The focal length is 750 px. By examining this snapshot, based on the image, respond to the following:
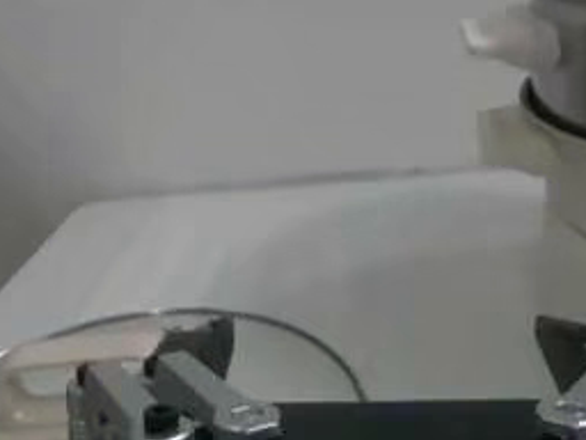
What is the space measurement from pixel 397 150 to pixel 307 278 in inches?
8.56

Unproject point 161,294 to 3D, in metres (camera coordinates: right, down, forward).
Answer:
(-0.099, 0.056, 0.591)

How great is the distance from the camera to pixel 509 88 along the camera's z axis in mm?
707

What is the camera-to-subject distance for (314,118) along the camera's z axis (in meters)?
0.739

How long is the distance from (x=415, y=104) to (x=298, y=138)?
121 millimetres

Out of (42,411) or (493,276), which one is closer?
(42,411)

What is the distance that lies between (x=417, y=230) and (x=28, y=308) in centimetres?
31.4

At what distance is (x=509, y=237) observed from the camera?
23.68 inches

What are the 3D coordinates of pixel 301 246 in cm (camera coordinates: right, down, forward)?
(0.8, 2.1, 63.6)

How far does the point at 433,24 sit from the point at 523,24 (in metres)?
0.327

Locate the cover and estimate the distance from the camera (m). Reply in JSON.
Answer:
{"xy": [46, 376], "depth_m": 0.402}

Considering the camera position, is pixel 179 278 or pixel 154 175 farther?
pixel 154 175

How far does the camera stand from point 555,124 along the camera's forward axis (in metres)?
0.371

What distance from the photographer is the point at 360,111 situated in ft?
2.401

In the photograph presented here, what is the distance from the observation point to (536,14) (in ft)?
1.226

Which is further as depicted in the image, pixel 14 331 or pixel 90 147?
pixel 90 147

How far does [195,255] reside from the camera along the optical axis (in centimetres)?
64.2

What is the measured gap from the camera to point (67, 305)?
0.590m
